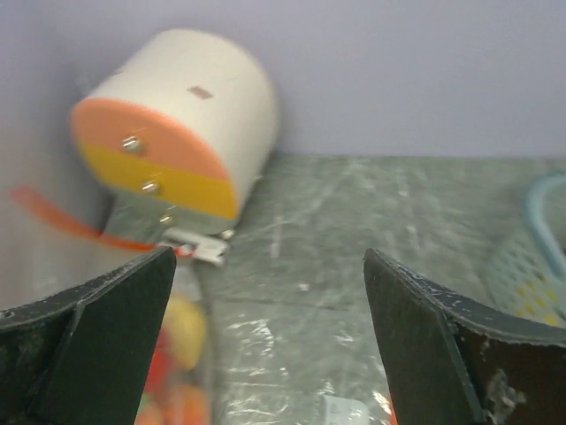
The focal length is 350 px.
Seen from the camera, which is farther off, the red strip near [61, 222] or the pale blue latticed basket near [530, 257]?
The red strip, by depth.
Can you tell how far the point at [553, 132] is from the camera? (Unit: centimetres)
60.4 cm from the camera.
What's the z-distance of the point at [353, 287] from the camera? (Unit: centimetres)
I'd say 51.5 cm.
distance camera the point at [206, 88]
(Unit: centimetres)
40.5 cm.
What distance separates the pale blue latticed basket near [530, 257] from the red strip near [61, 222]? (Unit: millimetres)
About 622 mm.
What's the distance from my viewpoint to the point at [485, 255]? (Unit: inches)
The point at [485, 255] sits about 21.3 in away.
